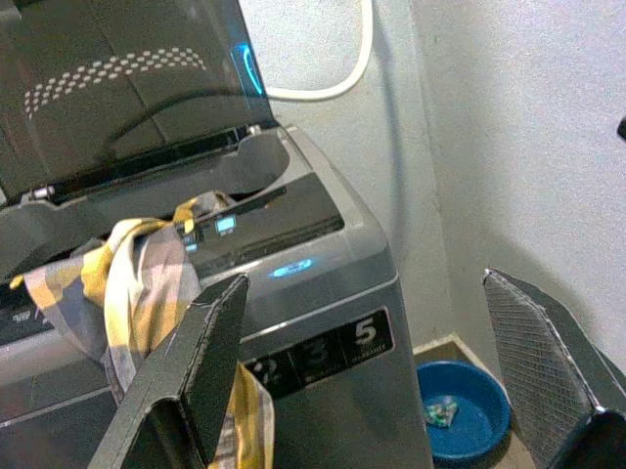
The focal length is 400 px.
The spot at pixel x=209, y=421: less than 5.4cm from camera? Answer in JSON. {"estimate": false}
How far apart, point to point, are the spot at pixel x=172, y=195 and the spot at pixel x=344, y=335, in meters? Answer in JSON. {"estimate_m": 0.404}
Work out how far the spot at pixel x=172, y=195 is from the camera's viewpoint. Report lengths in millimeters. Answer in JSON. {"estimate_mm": 612}
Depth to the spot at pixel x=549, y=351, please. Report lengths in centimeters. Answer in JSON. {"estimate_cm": 7.7}
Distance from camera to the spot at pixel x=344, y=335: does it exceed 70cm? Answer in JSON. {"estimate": false}
